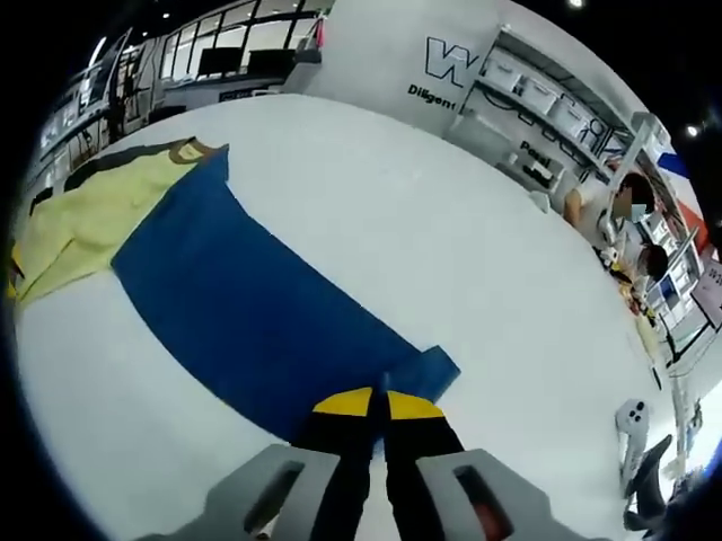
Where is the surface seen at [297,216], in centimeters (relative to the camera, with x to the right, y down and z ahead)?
(-7.3, -6.2, 21.4)

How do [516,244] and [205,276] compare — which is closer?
[205,276]

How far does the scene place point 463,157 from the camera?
66.0 centimetres

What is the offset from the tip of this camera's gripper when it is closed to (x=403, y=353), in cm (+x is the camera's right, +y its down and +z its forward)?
(0.9, -0.7, 2.7)

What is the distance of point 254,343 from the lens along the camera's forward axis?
126mm

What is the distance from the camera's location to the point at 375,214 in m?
0.254

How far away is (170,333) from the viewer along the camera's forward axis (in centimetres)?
10.7

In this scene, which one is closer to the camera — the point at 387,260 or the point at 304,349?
the point at 304,349

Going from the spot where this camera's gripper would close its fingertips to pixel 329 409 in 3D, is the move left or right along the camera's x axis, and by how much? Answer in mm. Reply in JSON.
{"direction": "left", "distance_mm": 28}

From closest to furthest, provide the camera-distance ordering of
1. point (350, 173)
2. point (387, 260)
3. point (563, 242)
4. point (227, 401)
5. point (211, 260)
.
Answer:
point (227, 401), point (211, 260), point (387, 260), point (350, 173), point (563, 242)

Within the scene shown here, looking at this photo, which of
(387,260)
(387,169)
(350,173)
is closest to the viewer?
(387,260)

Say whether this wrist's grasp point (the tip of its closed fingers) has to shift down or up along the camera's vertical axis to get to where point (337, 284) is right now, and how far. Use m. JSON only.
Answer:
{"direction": "up", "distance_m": 0.053}

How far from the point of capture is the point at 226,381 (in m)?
0.106

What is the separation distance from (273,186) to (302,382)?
0.214 meters

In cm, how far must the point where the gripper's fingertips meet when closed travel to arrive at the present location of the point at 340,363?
3.3

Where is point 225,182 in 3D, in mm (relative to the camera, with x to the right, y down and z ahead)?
(-160, -108, 204)

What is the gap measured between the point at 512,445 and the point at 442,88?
2.694 metres

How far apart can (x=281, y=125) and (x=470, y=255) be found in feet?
1.488

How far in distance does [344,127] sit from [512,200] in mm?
463

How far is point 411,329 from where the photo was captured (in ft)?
0.557

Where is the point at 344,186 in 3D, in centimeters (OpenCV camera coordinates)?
(-3.6, -11.8, 27.8)

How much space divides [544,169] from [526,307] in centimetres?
228.8

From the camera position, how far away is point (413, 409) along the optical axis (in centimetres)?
8.5

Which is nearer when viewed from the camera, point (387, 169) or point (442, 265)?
point (442, 265)

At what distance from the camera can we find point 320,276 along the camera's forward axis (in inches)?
6.90

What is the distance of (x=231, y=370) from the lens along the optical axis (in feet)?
0.365

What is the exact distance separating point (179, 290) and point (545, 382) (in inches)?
12.52
